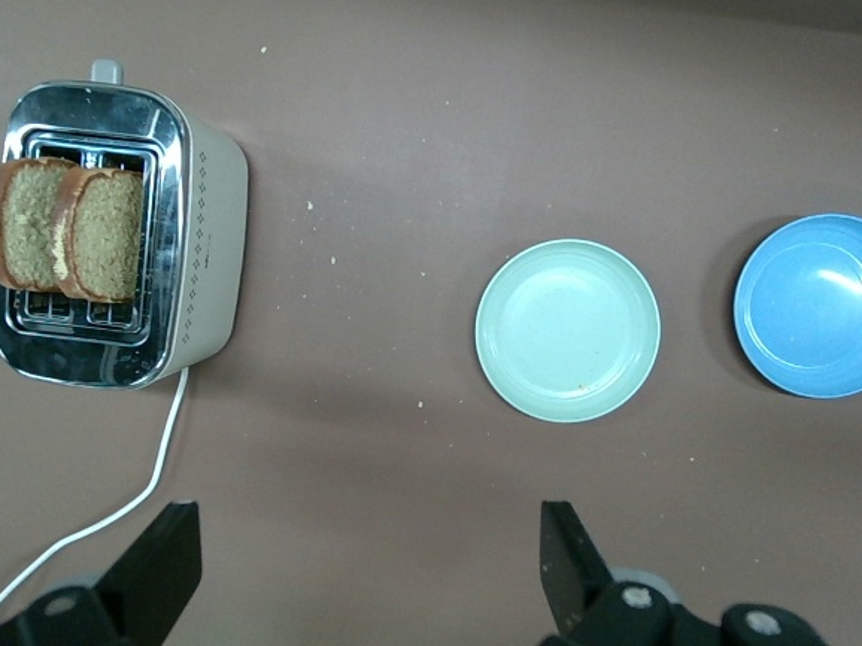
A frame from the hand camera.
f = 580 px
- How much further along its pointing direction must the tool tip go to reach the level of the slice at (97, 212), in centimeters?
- Approximately 28.9 cm
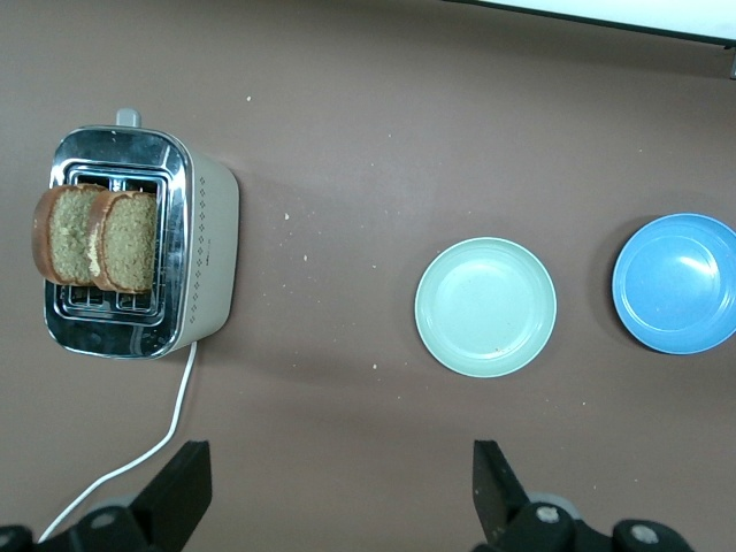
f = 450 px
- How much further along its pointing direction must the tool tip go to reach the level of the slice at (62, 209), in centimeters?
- Approximately 28.4 cm
